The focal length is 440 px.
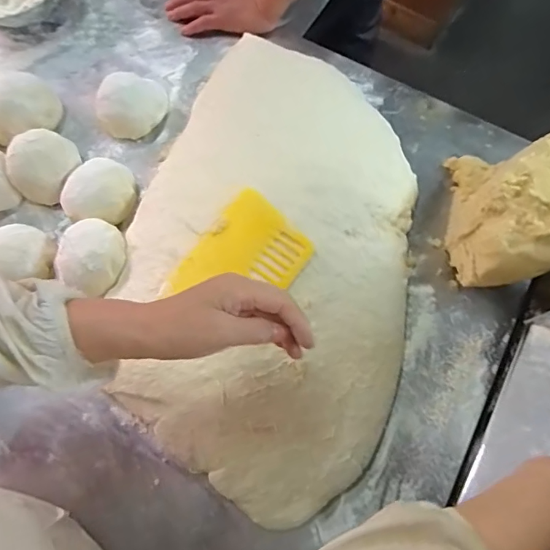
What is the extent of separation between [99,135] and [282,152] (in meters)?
0.283

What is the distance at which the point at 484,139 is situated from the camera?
26.51 inches

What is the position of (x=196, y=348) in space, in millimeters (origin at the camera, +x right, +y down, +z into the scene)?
(-60, 56, 339)

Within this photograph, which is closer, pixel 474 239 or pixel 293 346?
pixel 293 346

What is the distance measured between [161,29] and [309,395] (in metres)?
0.622

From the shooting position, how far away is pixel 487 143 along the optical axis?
2.194ft

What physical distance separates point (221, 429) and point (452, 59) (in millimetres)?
1887

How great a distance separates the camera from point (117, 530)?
0.490 metres

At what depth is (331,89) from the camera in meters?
0.632

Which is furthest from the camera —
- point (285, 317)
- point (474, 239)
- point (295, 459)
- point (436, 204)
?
point (436, 204)

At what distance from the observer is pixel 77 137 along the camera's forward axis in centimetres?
65.3

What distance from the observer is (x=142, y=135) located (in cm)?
64.8

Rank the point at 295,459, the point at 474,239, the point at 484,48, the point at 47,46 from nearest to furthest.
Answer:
the point at 295,459, the point at 474,239, the point at 47,46, the point at 484,48

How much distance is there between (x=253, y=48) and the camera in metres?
0.670

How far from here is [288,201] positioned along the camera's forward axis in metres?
0.541

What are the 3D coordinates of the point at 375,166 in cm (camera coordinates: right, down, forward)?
(13.6, -14.7, 59.8)

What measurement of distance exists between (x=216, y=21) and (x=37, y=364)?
61.9 cm

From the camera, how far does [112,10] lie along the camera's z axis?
0.734 m

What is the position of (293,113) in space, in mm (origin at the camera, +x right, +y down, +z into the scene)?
(25, -211, 582)

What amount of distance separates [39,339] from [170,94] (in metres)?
0.483

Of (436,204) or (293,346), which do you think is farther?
(436,204)

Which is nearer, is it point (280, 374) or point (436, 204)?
point (280, 374)

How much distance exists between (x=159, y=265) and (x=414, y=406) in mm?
353
